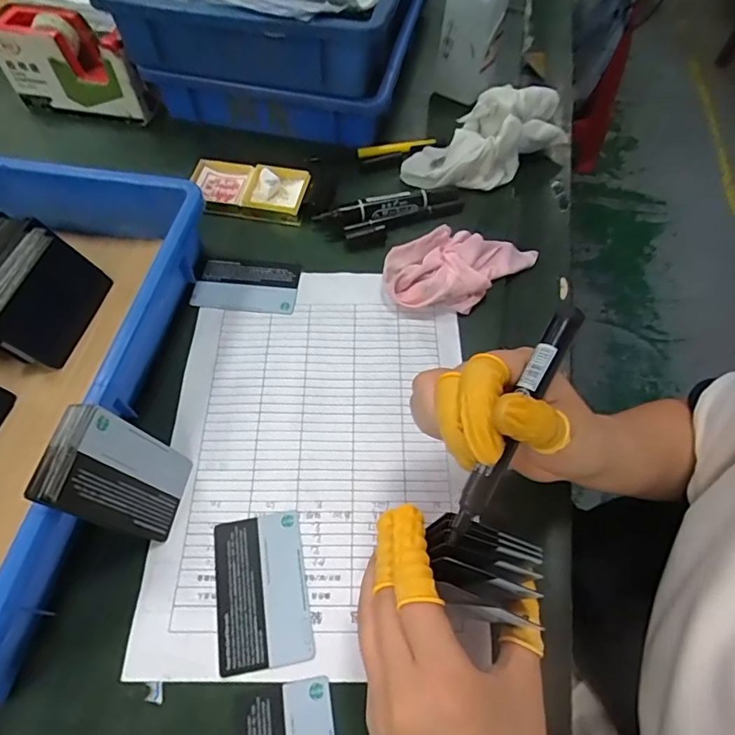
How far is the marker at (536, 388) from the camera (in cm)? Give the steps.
Opposite edges: (572, 307), (450, 544)
Actual size parallel to the image plane ~ 12.4 cm
Size in pixels = sqrt((572 - 450)**2 + (544 - 307)**2) = 267 px
Focal length ~ 500 px
Distance = focal length * actual size / size in pixels = 500 * 12.4 / 267 = 23.2 cm
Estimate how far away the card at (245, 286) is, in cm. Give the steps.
Opposite edges: (195, 282), (297, 292)
Actual size parallel to the image plane ~ 8.5 cm
Size in pixels = sqrt((297 - 195)**2 + (292 - 282)**2) = 102 px
Distance = focal length * actual size / size in pixels = 500 * 8.5 / 102 = 41.7 cm
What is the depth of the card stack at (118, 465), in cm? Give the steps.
Opposite edges: (47, 447), (182, 496)
Actual size parallel to the image plane ~ 8.5 cm
Size in pixels = sqrt((182 - 47)**2 + (496 - 447)**2) = 144 px
Distance = focal length * actual size / size in pixels = 500 * 8.5 / 144 = 29.5 cm
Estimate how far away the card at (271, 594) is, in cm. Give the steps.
Opposite edges: (249, 518), (268, 669)
Actual size parallel to the image plane ~ 9.1 cm
Size in pixels = sqrt((268 - 249)**2 + (669 - 518)**2) = 152 px
Distance = focal length * actual size / size in pixels = 500 * 9.1 / 152 = 29.9 cm
